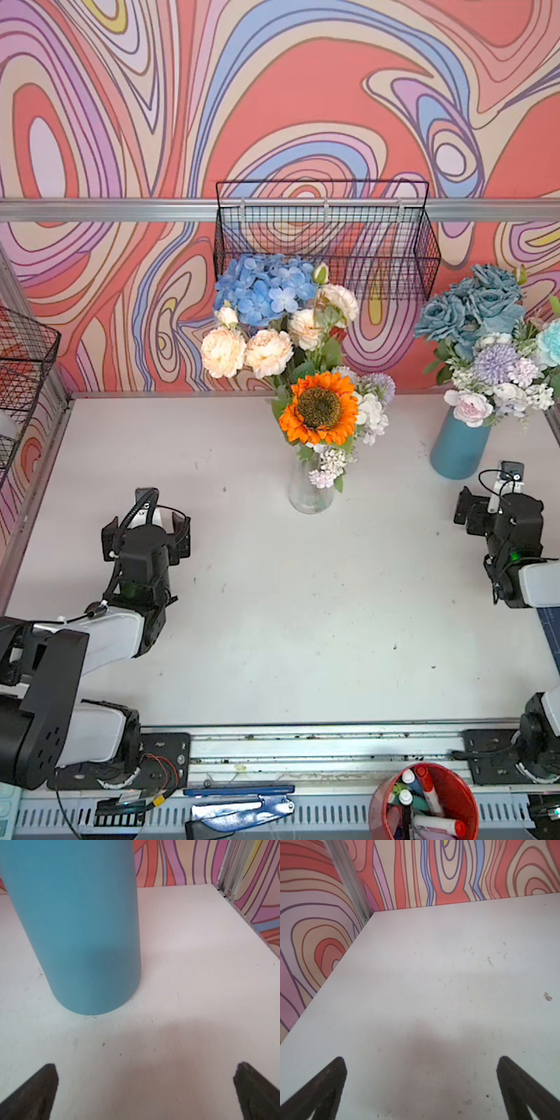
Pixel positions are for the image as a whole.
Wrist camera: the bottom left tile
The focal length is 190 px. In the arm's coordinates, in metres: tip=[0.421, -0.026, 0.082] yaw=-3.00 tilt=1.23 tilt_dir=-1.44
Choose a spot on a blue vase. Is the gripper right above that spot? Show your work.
Blue vase: at (70, 903)
Going straight down, the gripper lands at: (140, 1103)
Error right in the picture ≈ -0.045 m
Error up in the picture ≈ 0.070 m
Picture right, in the arm's axes = (cos(yaw), sin(yaw)) = (cos(-3.00), sin(-3.00)) = (-0.990, -0.141)
Picture up, in the arm's axes = (-sin(yaw), cos(yaw)) = (0.141, -0.990)
Move = error right × picture right + error up × picture up = -0.045 × (-0.990, -0.141) + 0.070 × (0.141, -0.990) = (0.054, -0.063) m
Goal = tip + move = (0.421, -0.026) + (0.054, -0.063) = (0.475, -0.089) m
Length of the move = √(0.054² + (-0.063)²) = 0.083 m
Lined up (within 0.02 m)? 0.083 ≥ 0.02, so no
